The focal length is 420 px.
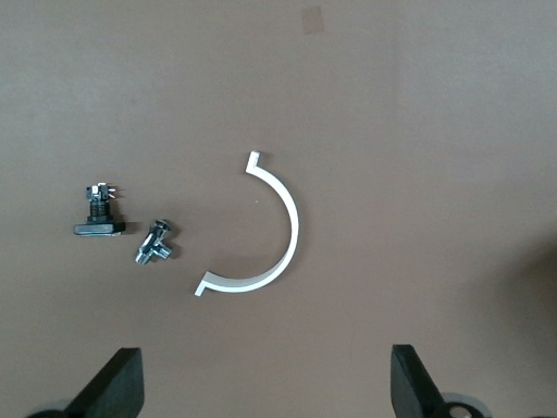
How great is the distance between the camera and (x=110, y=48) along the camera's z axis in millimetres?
510

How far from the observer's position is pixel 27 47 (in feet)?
1.701

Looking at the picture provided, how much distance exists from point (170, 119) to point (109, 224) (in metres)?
0.150

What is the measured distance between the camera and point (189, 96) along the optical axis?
0.513m

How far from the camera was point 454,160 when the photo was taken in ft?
1.640

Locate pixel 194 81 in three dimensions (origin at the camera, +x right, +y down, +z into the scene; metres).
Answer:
(-0.102, -0.155, 0.509)

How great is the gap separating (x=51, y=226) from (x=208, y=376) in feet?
0.941

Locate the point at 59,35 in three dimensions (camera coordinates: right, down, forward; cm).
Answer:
(-26.5, -21.1, 51.2)

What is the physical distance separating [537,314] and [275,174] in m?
0.379

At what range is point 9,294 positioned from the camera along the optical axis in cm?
58.4

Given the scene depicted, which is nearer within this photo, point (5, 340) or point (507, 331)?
point (507, 331)

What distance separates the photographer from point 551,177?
1.618 ft

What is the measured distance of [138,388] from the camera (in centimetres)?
15.0

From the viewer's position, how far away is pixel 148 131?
1.725ft

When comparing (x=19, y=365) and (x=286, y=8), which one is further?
(x=19, y=365)

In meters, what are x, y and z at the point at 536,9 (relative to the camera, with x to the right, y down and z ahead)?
(0.296, -0.228, 0.459)

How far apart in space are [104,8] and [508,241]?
0.567 meters

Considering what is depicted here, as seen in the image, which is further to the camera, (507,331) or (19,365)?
(19,365)

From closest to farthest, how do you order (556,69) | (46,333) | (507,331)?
(556,69) → (507,331) → (46,333)

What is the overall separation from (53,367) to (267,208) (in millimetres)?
376

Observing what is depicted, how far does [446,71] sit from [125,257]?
46.3 cm

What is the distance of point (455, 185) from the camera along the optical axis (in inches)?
19.89

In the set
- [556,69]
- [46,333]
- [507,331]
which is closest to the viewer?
[556,69]
